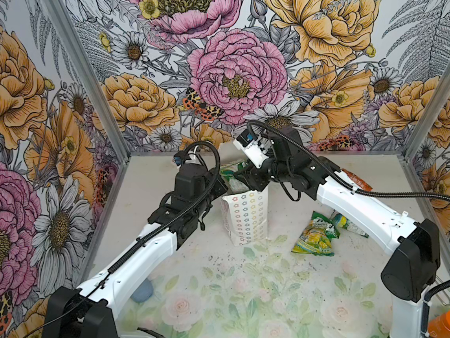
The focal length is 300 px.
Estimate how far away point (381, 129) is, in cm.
119.5
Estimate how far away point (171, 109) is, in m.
1.109
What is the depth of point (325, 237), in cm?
94.2
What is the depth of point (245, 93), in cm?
106.4
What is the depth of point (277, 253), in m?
0.955
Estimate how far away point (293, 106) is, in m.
1.105
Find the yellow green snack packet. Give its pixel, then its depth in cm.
(318, 237), 92.7 cm
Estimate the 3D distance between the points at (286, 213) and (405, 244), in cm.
58.6
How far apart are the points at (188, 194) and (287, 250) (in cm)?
47.1
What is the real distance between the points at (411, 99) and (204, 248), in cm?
90.4
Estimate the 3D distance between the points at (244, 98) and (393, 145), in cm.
66.6
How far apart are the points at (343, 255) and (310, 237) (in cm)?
12.2
